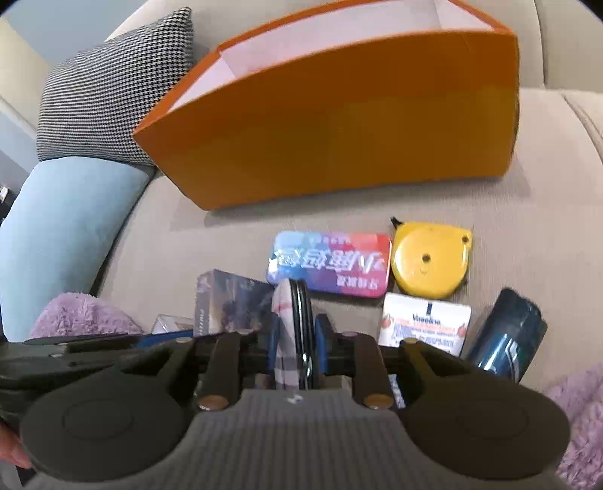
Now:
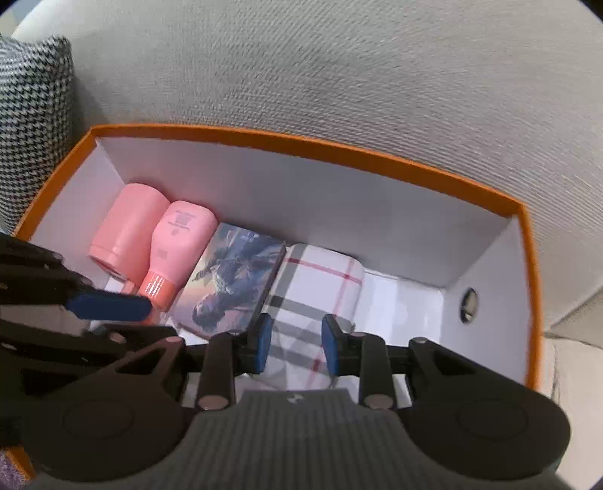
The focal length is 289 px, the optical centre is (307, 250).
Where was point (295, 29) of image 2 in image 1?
out of view
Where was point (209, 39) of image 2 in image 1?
[254, 12]
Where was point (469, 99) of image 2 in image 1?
out of view
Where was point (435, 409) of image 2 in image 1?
on the gripper
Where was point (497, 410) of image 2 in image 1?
on the gripper
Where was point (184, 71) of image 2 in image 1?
[246, 30]
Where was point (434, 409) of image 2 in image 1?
on the gripper
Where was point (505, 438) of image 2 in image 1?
on the gripper
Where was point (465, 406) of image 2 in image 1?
on the gripper
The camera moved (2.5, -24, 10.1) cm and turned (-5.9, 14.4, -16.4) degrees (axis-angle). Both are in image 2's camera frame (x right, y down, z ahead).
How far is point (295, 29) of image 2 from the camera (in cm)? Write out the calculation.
In image 1: out of view, so can't triangulate
Depth by eye ≈ 13.0 cm
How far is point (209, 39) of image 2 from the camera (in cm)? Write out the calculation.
In image 1: (254, 12)
Lens distortion: too large to triangulate
Depth by eye ≈ 14.1 cm
